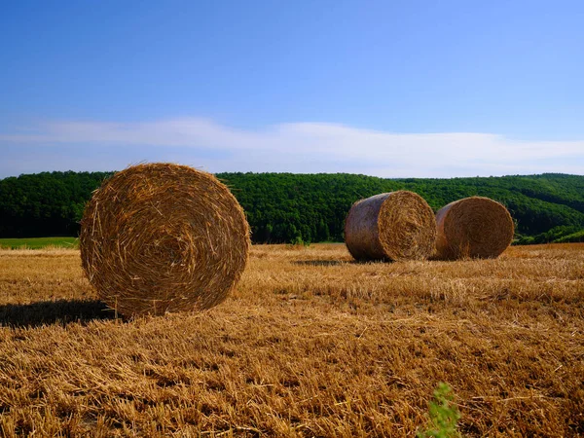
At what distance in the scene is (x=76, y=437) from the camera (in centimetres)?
300

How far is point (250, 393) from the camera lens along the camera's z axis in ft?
11.5

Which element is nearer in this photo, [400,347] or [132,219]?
[400,347]

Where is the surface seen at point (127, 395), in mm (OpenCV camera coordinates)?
(-1245, 1333, 3580)

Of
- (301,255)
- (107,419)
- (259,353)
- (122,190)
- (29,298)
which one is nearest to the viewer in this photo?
(107,419)

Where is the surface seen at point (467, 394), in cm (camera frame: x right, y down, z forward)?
(128, 128, 345)

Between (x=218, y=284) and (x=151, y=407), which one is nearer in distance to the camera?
(x=151, y=407)

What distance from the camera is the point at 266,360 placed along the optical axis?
4160 millimetres

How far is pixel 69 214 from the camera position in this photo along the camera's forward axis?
99.5ft

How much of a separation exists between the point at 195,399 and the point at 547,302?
4.87 m

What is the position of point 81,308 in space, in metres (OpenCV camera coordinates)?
(-2.93, 1.24, 6.61)

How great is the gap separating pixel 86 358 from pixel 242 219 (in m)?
3.05

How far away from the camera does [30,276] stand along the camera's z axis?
9.46 m

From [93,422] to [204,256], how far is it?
3.51m

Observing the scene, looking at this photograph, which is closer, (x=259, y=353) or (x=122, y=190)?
(x=259, y=353)

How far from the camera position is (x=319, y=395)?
135 inches

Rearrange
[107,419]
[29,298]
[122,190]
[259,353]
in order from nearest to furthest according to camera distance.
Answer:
[107,419] → [259,353] → [122,190] → [29,298]

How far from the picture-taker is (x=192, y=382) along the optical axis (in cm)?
374

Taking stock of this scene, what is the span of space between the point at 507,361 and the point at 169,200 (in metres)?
4.52

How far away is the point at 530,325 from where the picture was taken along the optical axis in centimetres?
508

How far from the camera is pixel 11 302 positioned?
23.1 ft

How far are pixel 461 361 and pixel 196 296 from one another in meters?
3.76

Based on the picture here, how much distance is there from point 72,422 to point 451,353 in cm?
308
